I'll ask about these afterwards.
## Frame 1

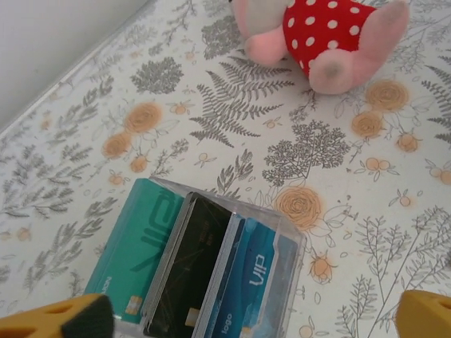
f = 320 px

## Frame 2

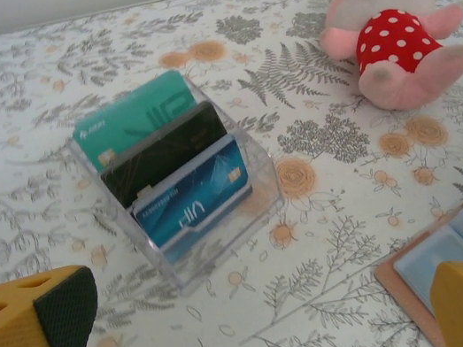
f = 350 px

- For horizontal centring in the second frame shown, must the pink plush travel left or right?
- Left
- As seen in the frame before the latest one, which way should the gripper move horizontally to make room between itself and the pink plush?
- Left
